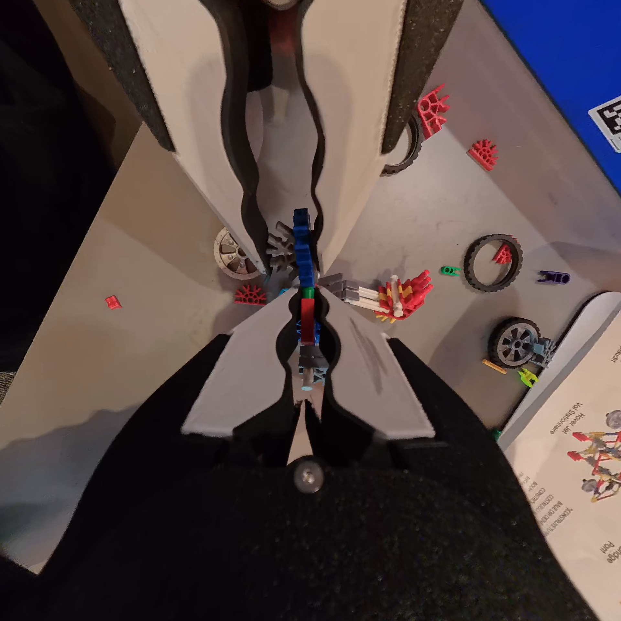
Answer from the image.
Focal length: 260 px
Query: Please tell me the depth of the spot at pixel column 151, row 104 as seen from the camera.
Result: 7.9cm
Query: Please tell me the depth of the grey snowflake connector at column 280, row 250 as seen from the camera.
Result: 12.5cm
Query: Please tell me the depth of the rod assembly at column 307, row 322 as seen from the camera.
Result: 12.4cm
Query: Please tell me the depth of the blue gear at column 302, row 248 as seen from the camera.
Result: 11.5cm
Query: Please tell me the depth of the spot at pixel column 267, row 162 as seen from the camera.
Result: 17.5cm
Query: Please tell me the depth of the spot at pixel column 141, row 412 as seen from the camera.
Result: 6.7cm
